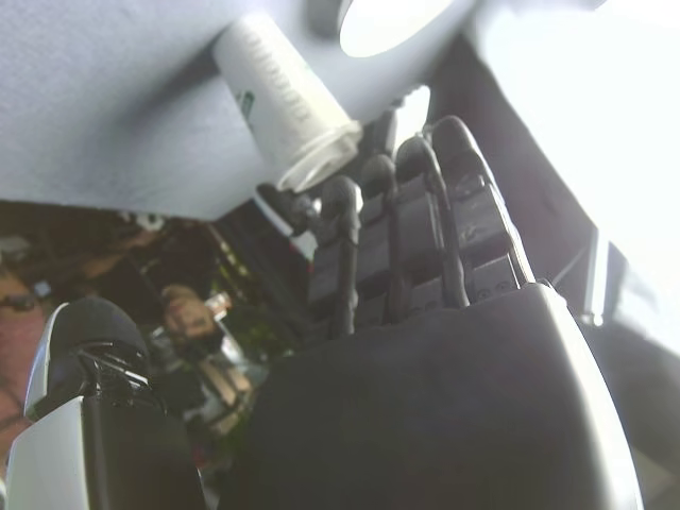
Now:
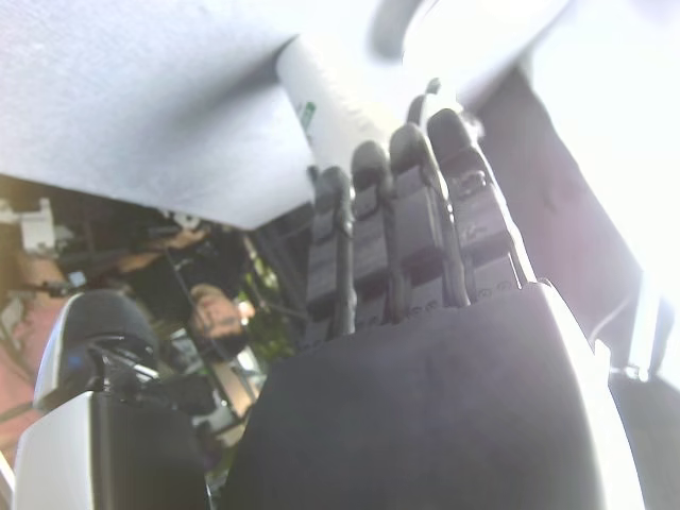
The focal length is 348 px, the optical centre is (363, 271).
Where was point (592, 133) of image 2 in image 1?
[537, 95]
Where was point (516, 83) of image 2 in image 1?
[462, 49]
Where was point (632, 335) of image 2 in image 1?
[586, 285]
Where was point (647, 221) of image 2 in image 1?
[593, 177]
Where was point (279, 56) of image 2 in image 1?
[214, 49]
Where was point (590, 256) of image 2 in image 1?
[544, 215]
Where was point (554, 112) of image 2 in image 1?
[500, 76]
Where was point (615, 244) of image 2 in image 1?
[566, 202]
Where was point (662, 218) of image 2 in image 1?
[606, 173]
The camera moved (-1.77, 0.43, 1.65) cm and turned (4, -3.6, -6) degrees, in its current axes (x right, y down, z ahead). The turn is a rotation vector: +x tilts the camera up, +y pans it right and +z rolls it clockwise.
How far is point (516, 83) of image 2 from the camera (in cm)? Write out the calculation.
In image 1: (462, 49)
Lens distortion: small
Without the rotation = (462, 49) rotated by (-4, 3.6, 6) degrees = (503, 90)
Disparity in x = 503 − 516 = -13 px
Pixels from centre = 503 − 363 = 140 px
Depth = (focal length × move right − pixels from centre × move ahead) / disparity = (348 × (-1.77) − 140 × 1.65) / (-13) = (-615.96 − 231) / (-13) = -846.96 / (-13) = 65.2 cm
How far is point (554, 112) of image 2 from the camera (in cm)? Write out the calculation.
In image 1: (500, 76)
Lens distortion: small
Without the rotation = (500, 76) rotated by (-4, 3.6, 6) degrees = (539, 118)
Disparity in x = 539 − 554 = -15 px
Pixels from centre = 539 − 363 = 176 px
Depth = (focal length × move right − pixels from centre × move ahead) / disparity = (348 × (-1.77) − 176 × 1.65) / (-15) = (-615.96 − 290.4) / (-15) = -906.36 / (-15) = 60.4 cm
